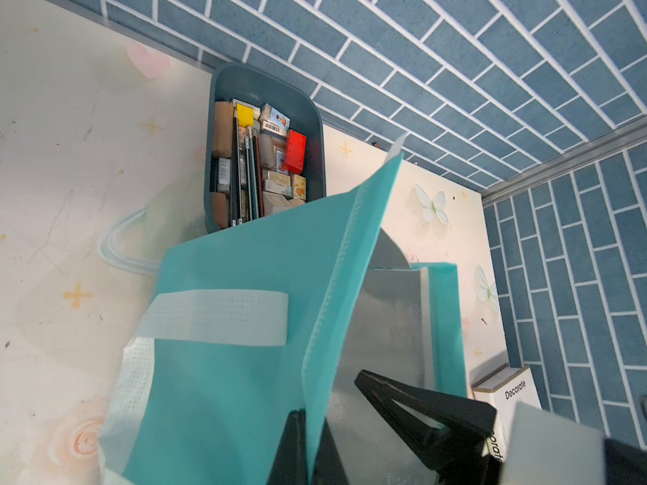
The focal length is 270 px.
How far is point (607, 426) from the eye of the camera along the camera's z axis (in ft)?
1.807

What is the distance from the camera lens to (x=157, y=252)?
0.317 metres

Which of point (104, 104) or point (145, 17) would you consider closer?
point (104, 104)

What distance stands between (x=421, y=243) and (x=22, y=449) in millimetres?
635

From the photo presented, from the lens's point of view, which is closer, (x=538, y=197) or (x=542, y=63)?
(x=542, y=63)

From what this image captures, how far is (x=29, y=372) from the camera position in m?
0.230

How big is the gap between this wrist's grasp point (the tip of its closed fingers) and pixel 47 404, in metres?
0.303

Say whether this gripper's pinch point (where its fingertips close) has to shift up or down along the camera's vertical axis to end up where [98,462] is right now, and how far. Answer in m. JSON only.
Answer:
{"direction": "down", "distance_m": 0.143}

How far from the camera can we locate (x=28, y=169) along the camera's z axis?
0.898 ft

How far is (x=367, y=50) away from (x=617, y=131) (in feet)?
1.845

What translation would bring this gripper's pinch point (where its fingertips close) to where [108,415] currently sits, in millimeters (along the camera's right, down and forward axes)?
(-208, 104, 155)

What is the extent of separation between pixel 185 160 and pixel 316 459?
1.272 ft

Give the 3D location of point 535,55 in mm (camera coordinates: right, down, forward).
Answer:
(321, -265, 454)

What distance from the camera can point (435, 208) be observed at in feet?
2.173

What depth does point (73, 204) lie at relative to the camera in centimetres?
28.6

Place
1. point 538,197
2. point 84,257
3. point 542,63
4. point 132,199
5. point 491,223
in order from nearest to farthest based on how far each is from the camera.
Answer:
point 84,257
point 132,199
point 542,63
point 538,197
point 491,223

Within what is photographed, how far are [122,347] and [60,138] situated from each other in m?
0.234

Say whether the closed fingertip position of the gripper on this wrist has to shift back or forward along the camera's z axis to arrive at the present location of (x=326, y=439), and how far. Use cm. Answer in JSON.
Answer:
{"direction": "back", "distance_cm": 1.8}

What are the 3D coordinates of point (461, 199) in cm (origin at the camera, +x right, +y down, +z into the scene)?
(35.4, -10.2, 73.7)

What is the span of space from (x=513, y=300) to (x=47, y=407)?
0.894 m

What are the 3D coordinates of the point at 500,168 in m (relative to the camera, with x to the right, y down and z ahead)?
(0.438, -0.169, 0.721)

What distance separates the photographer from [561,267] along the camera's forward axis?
661 mm

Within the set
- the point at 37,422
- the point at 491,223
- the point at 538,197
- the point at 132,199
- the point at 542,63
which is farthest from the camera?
the point at 491,223

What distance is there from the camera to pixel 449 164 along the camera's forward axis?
69.6 centimetres

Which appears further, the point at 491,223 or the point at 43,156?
the point at 491,223

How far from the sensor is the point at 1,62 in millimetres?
289

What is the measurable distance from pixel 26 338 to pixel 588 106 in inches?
35.05
